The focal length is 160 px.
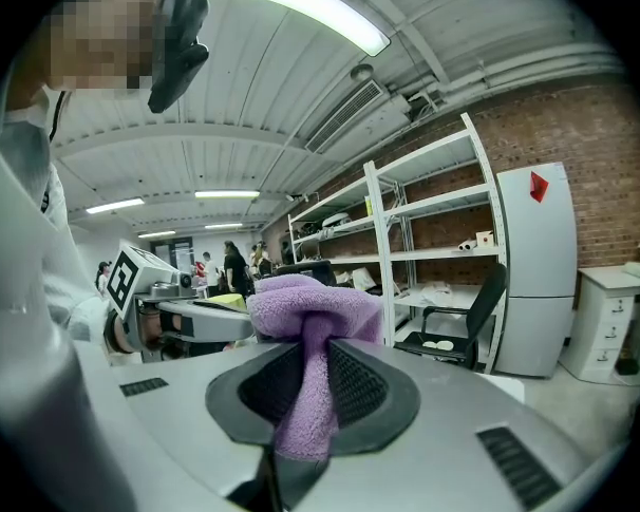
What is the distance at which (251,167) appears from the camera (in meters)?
2.625

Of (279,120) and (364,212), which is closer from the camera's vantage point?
(279,120)

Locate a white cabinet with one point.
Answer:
[537,265]

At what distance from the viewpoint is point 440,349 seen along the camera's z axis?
21.96 inches

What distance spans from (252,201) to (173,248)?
382.1cm

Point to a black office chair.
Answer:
[473, 311]

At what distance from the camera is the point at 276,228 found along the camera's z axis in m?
5.339

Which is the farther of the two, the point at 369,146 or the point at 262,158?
the point at 262,158

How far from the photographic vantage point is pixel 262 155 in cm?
235.3

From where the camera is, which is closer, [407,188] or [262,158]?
[407,188]

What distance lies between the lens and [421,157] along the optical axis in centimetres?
112.3

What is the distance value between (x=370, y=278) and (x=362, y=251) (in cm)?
73.8

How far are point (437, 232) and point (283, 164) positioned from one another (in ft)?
9.092

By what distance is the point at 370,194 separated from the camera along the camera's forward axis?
1.524m

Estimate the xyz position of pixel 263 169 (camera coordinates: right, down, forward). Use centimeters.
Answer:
(-109.5, -169.4, 277.9)

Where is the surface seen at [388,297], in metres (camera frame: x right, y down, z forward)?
(0.679, 0.409, 1.489)

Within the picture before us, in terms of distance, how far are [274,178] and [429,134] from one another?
2.965 meters

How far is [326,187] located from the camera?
3093 mm

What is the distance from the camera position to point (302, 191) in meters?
3.940
